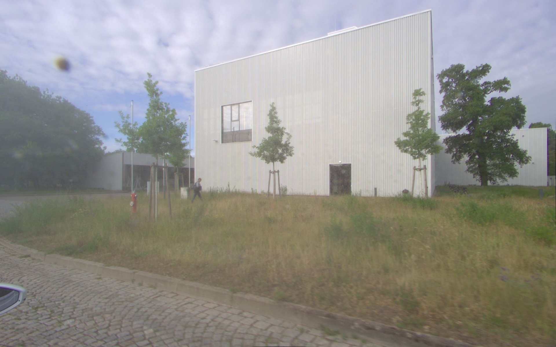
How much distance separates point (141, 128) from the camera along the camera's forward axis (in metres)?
10.7

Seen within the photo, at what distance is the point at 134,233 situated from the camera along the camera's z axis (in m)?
7.64

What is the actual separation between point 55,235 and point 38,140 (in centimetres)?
3722

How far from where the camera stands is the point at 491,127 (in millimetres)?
46910

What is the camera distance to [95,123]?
162 feet

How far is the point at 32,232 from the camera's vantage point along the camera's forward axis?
329 inches

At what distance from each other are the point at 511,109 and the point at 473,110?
218 inches

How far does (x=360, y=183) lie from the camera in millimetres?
24800

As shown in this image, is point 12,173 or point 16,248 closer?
point 16,248

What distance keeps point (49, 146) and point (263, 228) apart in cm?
4268

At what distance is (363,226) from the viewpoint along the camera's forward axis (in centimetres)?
626

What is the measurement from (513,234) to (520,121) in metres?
58.7

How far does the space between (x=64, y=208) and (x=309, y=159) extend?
19254 mm

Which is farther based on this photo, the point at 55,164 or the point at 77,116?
the point at 77,116

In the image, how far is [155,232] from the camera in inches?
302

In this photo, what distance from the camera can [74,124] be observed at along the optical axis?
124 feet

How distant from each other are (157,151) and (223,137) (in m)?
22.5

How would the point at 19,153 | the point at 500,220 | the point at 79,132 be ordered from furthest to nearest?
1. the point at 79,132
2. the point at 19,153
3. the point at 500,220

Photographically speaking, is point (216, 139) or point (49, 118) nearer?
point (216, 139)

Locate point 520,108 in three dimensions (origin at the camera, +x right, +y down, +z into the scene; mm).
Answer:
(41872, -11736, 49172)

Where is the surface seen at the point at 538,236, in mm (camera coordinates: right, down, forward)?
(5584, 1202, 6104)

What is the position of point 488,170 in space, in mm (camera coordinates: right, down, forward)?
(38283, -1475, 51645)

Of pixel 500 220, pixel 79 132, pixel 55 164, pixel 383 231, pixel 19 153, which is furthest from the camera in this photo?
pixel 79 132
